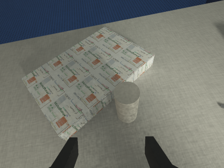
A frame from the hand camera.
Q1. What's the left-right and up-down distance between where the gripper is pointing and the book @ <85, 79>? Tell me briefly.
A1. Approximately 0.052 m to the left and 0.049 m up.

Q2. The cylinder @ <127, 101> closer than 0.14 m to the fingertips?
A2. yes

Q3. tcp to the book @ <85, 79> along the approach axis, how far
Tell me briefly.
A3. 0.146 m or so.

